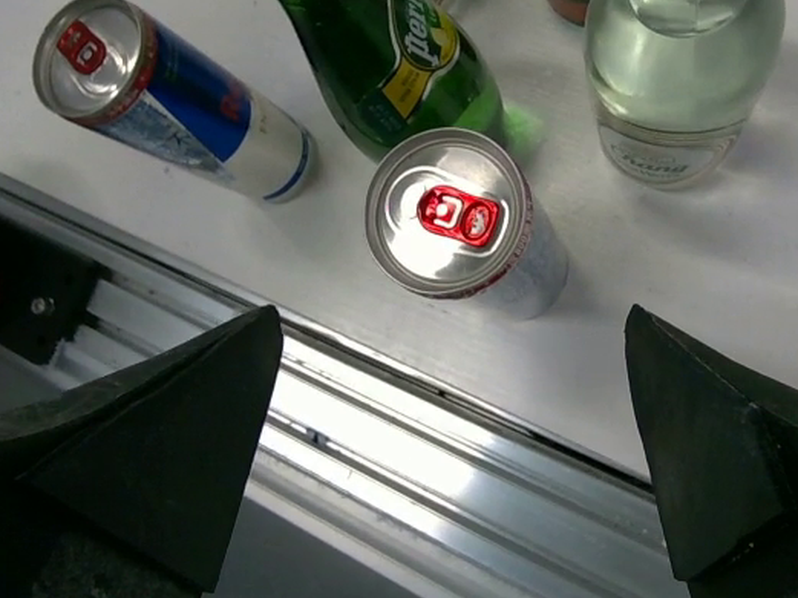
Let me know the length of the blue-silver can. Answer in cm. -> I'd guess 13.2 centimetres.
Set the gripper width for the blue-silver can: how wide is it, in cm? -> Looks like 4.8 centimetres.
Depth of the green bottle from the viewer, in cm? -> The camera is 19.5 centimetres from the green bottle.
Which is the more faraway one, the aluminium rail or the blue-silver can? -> The aluminium rail.
